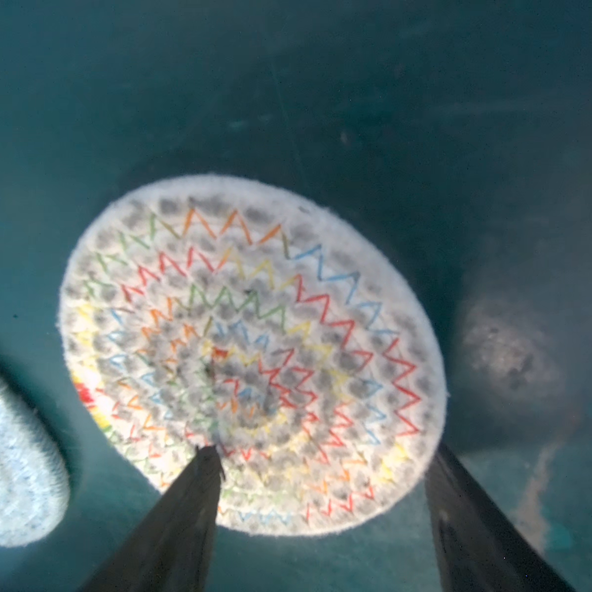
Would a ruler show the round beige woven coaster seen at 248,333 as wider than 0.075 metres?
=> Yes.
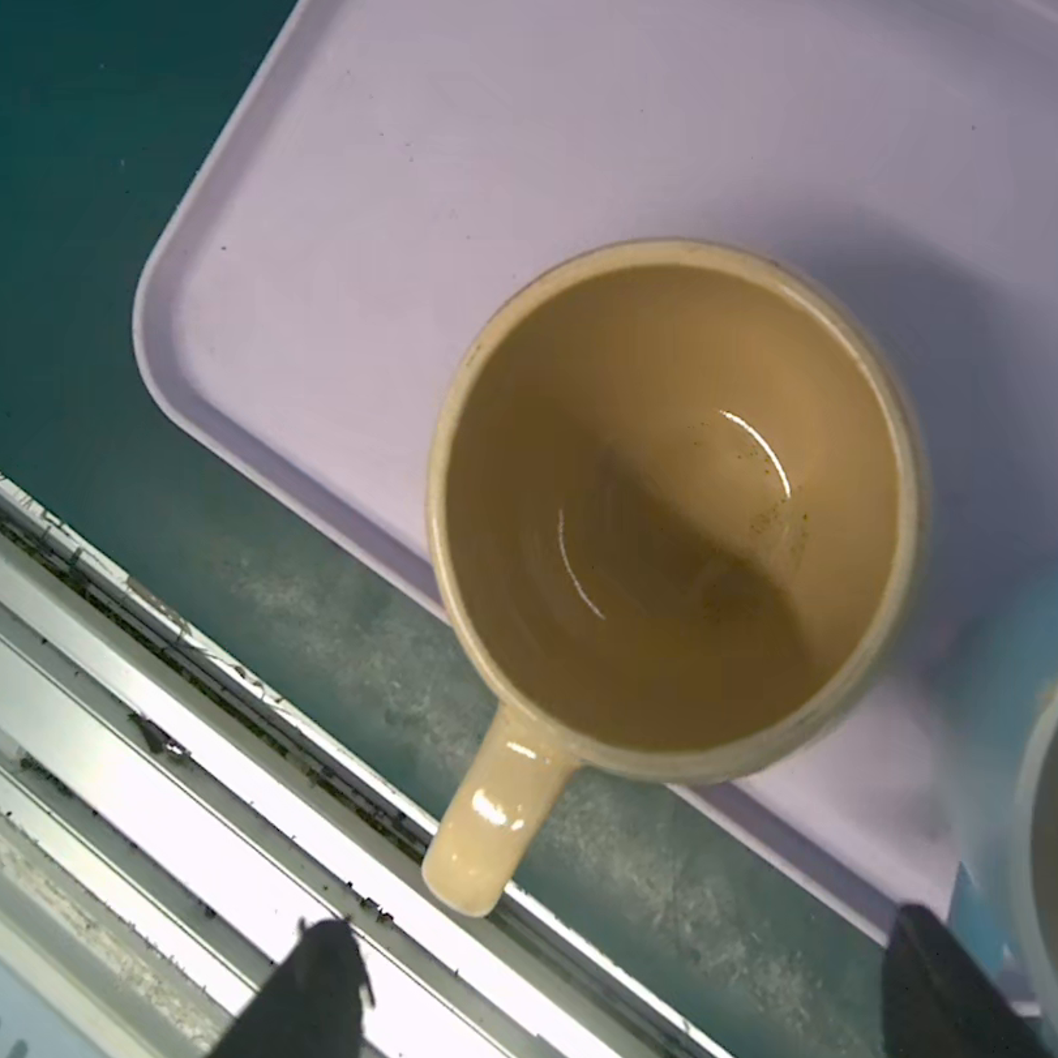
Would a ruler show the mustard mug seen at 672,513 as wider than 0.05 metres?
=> Yes.
